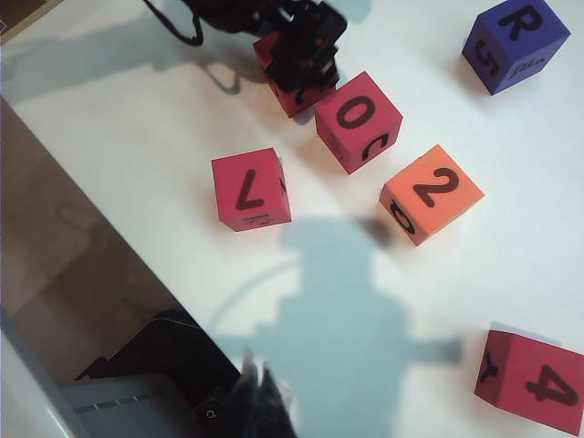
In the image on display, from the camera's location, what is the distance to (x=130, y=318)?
44.24 inches

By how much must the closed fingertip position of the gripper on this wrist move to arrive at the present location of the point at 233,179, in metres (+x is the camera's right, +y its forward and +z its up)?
(-0.041, 0.226, 0.067)

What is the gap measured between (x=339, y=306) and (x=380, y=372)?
59mm

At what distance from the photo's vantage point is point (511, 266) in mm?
333

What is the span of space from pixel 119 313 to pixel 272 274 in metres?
0.927

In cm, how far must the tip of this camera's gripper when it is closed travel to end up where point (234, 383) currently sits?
90.5

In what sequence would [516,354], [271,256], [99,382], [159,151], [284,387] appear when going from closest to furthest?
1. [516,354]
2. [284,387]
3. [271,256]
4. [159,151]
5. [99,382]

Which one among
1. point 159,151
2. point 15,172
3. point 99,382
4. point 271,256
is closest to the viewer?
point 271,256

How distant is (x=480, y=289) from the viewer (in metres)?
0.332

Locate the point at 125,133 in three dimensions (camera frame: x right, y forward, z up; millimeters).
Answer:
(-164, 398, 80)

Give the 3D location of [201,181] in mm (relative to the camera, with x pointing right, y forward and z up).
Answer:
(-88, 379, 33)

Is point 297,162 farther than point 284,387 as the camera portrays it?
Yes

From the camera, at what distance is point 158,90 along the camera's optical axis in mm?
404

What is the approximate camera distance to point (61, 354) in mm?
1126

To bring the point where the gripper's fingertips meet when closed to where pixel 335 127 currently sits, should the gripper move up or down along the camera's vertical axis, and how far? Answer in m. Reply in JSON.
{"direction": "up", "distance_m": 0.107}

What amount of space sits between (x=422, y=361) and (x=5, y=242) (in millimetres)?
1299

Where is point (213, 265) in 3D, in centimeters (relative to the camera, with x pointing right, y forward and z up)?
(-7.3, 36.0, -4.1)

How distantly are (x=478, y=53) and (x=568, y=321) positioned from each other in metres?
0.229

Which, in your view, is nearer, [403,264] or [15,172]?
[403,264]

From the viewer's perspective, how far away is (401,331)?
0.332m

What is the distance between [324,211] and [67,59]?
1.010ft

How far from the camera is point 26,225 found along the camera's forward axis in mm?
1217

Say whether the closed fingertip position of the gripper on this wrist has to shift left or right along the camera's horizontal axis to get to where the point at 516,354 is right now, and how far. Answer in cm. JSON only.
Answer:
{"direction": "right", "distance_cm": 15.3}

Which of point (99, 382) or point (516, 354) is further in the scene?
point (99, 382)

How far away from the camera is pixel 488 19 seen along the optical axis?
1.076 feet

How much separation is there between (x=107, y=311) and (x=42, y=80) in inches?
33.66

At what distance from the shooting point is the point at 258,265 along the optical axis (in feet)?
1.167
